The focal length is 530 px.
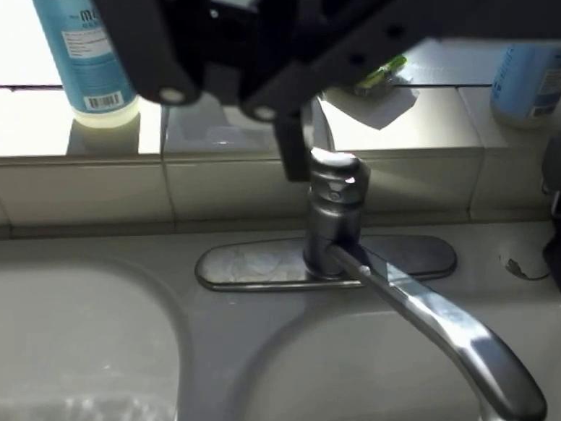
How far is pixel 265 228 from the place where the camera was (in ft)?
1.658

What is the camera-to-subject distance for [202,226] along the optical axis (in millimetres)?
508

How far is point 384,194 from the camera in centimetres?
49.5

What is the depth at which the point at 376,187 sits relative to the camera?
0.491 metres

